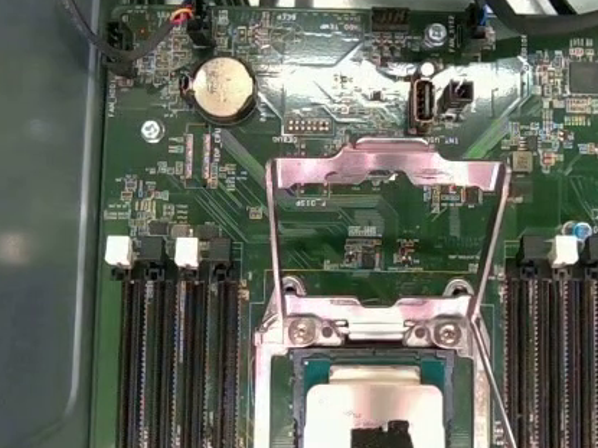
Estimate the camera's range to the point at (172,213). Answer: 7.6 in
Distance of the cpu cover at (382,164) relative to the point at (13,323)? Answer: 4.0 in
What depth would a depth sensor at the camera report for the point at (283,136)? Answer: 7.6 in
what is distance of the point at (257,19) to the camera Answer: 7.7 in
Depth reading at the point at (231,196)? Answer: 7.5 in
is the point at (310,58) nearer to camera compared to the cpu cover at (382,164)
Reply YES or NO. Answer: NO
